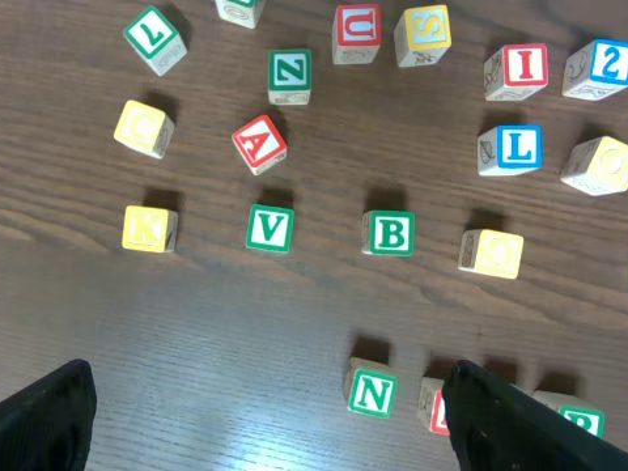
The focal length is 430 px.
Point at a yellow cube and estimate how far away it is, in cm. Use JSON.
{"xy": [491, 247], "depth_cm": 28.8}
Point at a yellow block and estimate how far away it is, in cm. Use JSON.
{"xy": [139, 124], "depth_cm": 29.8}
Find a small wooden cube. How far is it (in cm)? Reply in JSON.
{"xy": [517, 64], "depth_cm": 29.1}
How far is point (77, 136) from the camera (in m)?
0.330
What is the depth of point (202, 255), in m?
0.325
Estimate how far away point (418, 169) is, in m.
0.321
